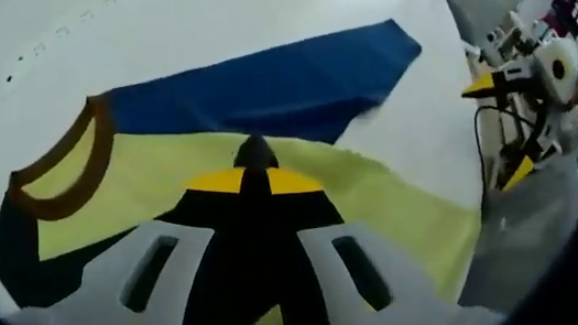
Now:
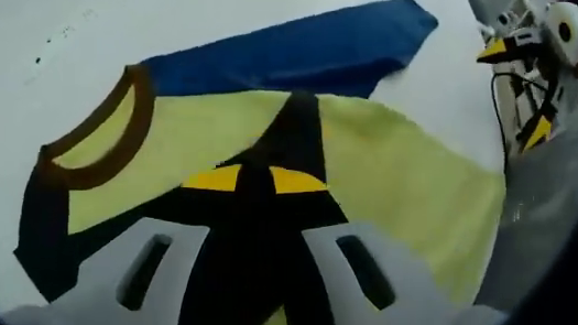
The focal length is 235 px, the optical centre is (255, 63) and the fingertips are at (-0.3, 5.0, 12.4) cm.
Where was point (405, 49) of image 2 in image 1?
[384, 81]
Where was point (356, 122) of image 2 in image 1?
[320, 169]
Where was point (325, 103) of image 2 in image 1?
[286, 147]
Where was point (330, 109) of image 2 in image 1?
[292, 154]
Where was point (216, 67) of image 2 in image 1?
[179, 103]
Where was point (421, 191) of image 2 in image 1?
[395, 231]
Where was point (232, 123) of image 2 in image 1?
[191, 165]
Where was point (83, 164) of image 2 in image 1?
[48, 196]
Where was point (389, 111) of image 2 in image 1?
[355, 158]
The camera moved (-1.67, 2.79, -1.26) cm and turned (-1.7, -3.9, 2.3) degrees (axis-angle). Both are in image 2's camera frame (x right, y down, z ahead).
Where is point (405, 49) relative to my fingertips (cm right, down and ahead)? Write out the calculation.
Match in image 1: (384, 81)
Lens distortion: too large to triangulate
Depth by eye ≈ 26.2 cm
Right of the camera ≈ 19.7 cm
Down from the camera ≈ -1.9 cm
Offset = (right, down, depth) - fingertips = (19.7, -1.9, 26.2) - (-0.3, 5.0, 12.4) = (20.0, -6.9, 13.8) cm
If I closed now, would that point be between the fingertips? no
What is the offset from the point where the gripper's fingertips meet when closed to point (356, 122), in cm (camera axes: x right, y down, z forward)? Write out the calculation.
Match in image 1: (320, 169)
Lens distortion: too large to triangulate
Depth by eye ≈ 18.2 cm
Right of the camera ≈ 8.6 cm
Down from the camera ≈ 5.0 cm
Offset = (right, down, depth) - fingertips = (8.6, 5.0, 18.2) - (-0.3, 5.0, 12.4) = (8.9, 0.0, 5.8) cm
If I closed now, would that point be between the fingertips? no
